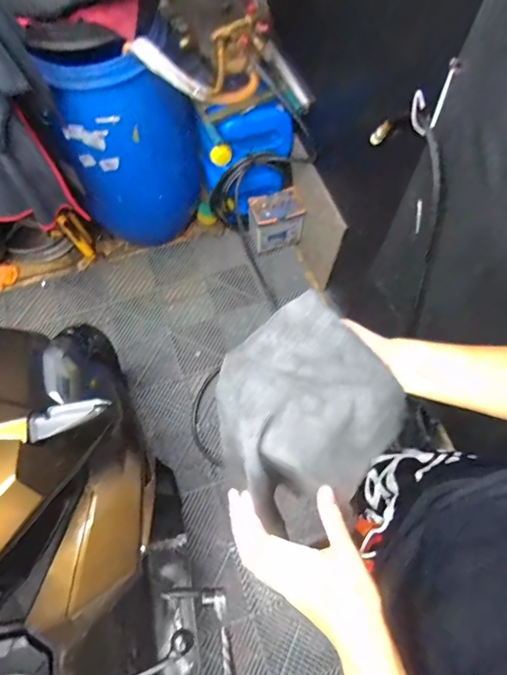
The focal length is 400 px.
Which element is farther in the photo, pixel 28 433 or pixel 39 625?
pixel 39 625

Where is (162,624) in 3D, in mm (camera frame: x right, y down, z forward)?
(-214, 674, 936)

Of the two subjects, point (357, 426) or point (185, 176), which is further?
point (185, 176)

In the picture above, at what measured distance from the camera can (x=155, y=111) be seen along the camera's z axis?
1.27 m

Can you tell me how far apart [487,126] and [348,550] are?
662 millimetres

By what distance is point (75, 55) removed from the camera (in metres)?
1.04

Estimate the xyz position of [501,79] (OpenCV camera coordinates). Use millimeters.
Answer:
(395, -411, 634)

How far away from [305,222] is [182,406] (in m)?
0.87

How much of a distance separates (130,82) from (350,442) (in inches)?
47.09

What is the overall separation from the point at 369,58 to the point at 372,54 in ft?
0.10

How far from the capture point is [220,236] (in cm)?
174.3

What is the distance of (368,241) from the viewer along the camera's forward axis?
4.148 feet

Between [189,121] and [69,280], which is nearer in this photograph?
[189,121]

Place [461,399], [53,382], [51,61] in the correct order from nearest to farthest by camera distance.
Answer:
1. [461,399]
2. [53,382]
3. [51,61]

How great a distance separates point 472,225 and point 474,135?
153mm

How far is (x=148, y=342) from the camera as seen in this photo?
5.118 feet

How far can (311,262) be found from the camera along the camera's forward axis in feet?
5.33

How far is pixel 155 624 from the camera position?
3.035 ft

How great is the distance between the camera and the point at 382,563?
1.715ft

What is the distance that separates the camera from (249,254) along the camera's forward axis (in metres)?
1.62

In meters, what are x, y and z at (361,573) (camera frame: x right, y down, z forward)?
(0.101, 0.222, 0.374)

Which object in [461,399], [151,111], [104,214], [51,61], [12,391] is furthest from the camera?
[104,214]

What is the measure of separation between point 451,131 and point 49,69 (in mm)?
999
